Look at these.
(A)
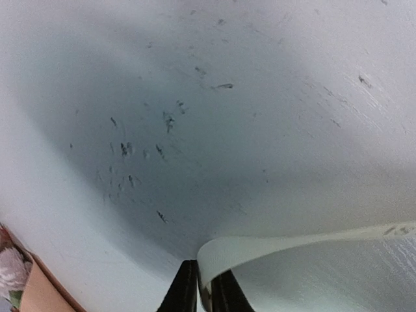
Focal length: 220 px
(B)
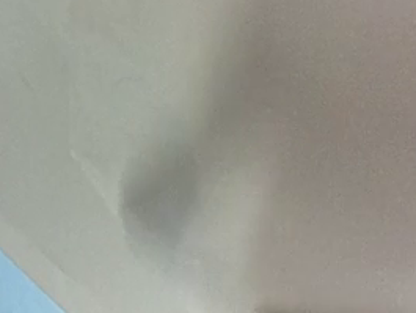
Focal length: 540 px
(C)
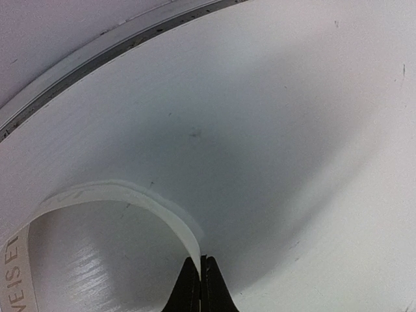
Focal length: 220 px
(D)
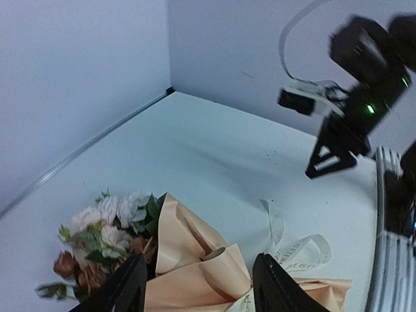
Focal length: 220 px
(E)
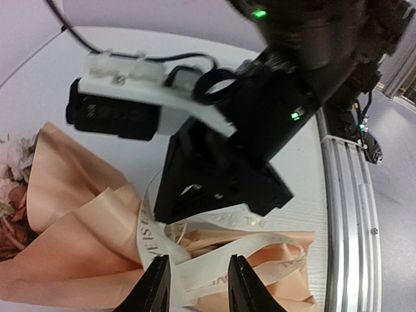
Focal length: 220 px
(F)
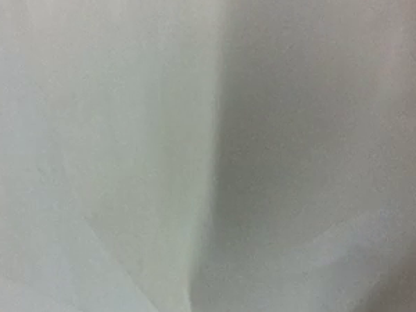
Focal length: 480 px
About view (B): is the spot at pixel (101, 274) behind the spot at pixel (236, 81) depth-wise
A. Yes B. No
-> A. Yes
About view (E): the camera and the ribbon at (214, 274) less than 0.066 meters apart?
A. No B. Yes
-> A. No
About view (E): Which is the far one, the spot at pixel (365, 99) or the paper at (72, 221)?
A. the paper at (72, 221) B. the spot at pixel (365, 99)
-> B. the spot at pixel (365, 99)
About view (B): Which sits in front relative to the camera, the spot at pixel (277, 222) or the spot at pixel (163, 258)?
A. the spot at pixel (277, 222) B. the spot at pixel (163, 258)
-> A. the spot at pixel (277, 222)
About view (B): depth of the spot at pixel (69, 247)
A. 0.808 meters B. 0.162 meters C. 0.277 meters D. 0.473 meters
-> B. 0.162 meters
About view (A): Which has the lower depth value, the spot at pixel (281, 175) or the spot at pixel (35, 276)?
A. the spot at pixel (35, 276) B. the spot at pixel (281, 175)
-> B. the spot at pixel (281, 175)
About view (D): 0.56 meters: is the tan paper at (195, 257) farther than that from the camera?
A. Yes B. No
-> B. No
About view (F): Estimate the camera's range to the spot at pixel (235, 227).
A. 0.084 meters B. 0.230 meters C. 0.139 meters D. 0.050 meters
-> C. 0.139 meters
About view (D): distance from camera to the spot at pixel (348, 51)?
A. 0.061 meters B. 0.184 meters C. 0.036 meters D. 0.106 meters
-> B. 0.184 meters
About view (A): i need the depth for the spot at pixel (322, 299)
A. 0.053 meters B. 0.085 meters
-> B. 0.085 meters
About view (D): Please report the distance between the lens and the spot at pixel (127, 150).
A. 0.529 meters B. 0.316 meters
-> A. 0.529 meters
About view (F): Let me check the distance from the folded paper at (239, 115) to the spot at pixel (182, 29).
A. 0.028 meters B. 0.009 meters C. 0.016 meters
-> A. 0.028 meters
